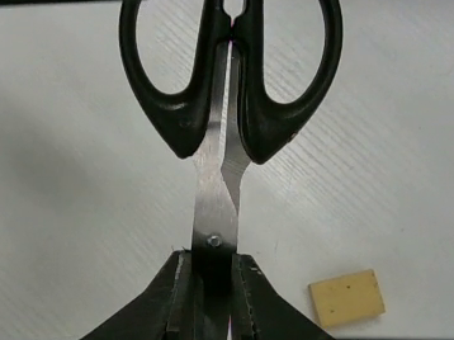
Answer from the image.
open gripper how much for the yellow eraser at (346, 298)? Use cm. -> 2.2 cm.
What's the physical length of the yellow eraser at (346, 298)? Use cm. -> 3.2 cm.
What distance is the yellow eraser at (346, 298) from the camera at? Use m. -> 0.241 m.
